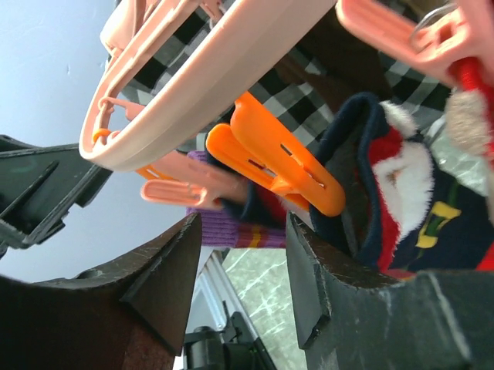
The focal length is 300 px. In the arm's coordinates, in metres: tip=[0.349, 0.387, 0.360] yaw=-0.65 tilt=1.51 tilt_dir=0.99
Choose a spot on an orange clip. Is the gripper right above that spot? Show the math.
Orange clip: pixel (278, 162)
Going straight down, the gripper lands at: (491, 315)
Offset right in the picture ≈ 0.040 m, ignoring height (the point only appears left of the landing spot because of the viewpoint)
Offset up in the picture ≈ 0.005 m
Picture right, in the arm's axes = (cos(yaw), sin(yaw)) = (cos(-0.65), sin(-0.65)) = (0.796, -0.605)
Picture up, in the arm's axes = (-sin(yaw), cos(yaw)) = (0.605, 0.796)
Move = offset right × picture right + offset up × picture up = 0.040 × (0.796, -0.605) + 0.005 × (0.605, 0.796) = (0.035, -0.020) m
Goal = tip + move = (0.349, 0.387) + (0.035, -0.020) = (0.384, 0.367) m
Distance to move = √(0.035² + (-0.020)²) = 0.040 m
Lined up (within 0.02 m)? 0.040 ≥ 0.02, so no
